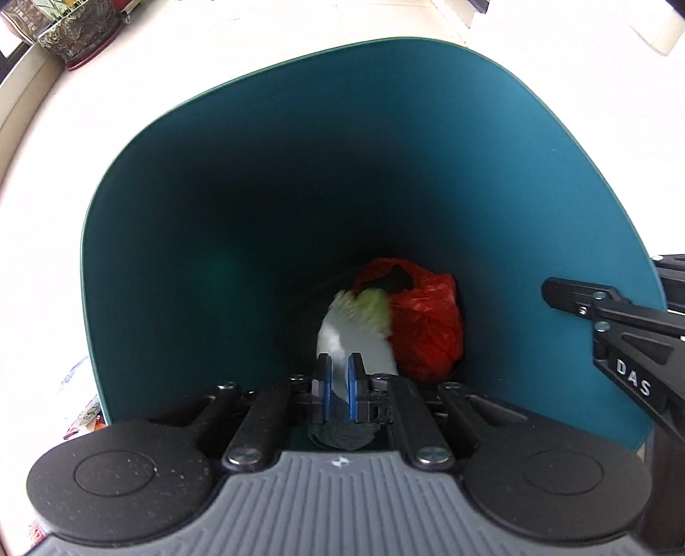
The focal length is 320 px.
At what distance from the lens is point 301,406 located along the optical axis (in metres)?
0.092

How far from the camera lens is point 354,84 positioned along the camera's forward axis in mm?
146

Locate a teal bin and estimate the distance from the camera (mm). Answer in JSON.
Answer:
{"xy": [264, 179], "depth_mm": 187}

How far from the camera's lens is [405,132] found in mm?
183

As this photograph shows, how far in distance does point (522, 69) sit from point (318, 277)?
493mm

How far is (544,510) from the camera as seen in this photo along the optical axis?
3.6 cm

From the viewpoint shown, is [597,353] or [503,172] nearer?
[597,353]

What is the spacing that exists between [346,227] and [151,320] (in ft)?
0.618

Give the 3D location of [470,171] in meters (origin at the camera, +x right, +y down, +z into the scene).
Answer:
(0.081, -0.070, 0.185)

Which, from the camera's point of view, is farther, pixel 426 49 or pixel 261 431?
pixel 426 49

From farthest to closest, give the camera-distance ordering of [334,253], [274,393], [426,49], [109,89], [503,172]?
[109,89], [334,253], [503,172], [426,49], [274,393]

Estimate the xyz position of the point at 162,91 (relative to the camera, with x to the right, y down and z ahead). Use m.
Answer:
(-0.379, -0.396, 0.502)

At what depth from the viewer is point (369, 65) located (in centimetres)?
13.6

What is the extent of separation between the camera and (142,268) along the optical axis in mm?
131

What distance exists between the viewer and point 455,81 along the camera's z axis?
0.139m

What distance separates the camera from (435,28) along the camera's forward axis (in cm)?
56.4

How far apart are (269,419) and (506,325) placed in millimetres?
202

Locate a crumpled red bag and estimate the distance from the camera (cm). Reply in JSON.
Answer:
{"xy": [428, 324], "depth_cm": 27.4}

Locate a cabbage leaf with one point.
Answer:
[355,324]

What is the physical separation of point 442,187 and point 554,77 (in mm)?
383
